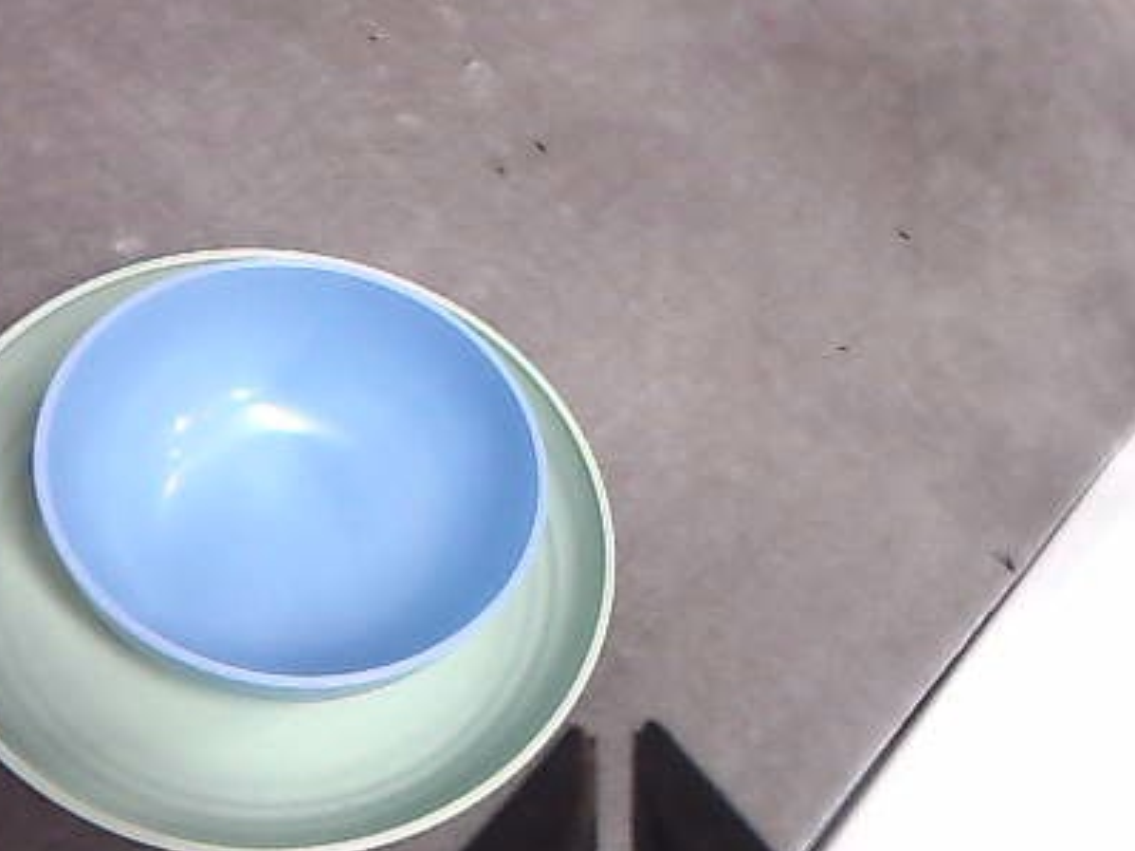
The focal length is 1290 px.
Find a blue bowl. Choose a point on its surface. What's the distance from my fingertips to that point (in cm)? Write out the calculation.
Where the fingertips would meet: at (626, 764), depth ~ 12.3 cm
Blue bowl: at (288, 459), depth ~ 41.7 cm
Ahead = object depth - fingertip depth = 41.7 - 12.3 = 29.4 cm
Right of the fingertips ~ -10.7 cm
Down from the fingertips ~ -2.8 cm
Distance = sqrt(ahead**2 + right**2 + down**2) = sqrt(29.4**2 + (-10.7)**2 + (-2.8)**2) = 31.4 cm
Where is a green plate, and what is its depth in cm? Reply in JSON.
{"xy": [174, 758], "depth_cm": 35.1}
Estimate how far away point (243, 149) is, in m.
0.48
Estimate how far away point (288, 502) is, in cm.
41.1
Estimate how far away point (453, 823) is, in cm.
38.2
